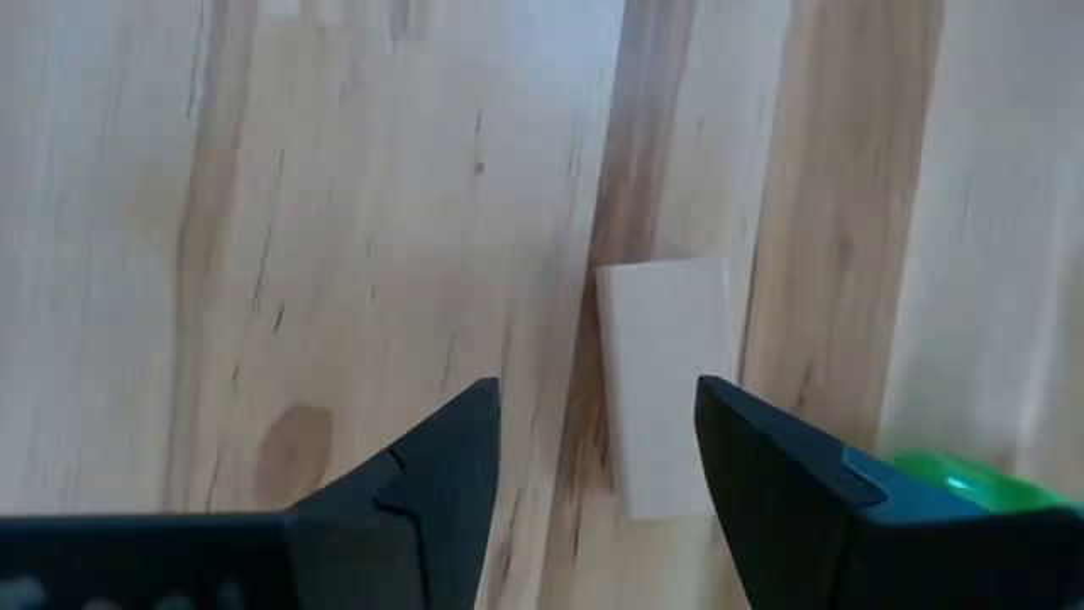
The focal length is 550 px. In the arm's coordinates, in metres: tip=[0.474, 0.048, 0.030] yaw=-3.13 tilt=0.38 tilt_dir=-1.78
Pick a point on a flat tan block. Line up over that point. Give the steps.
Flat tan block: at (666, 382)
Going straight down, the gripper lands at: (579, 379)
Offset right in the picture ≈ 0.019 m
Offset up in the picture ≈ 0.001 m
Picture right, in the arm's axes = (cos(yaw), sin(yaw)) = (cos(-3.13), sin(-3.13)) = (-1.000, -0.012)
Picture up, in the arm's axes = (-sin(yaw), cos(yaw)) = (0.012, -1.000)
Move = offset right × picture right + offset up × picture up = 0.019 × (-1.000, -0.012) + 0.001 × (0.012, -1.000) = (-0.019, -0.001) m
New position = tip + move = (0.474, 0.048) + (-0.019, -0.001) = (0.455, 0.047) m
Length of the move = √((-0.019)² + (-0.001)²) = 0.019 m
Lined up to begin with (within 0.02 m)? 0.019 < 0.02, so yes
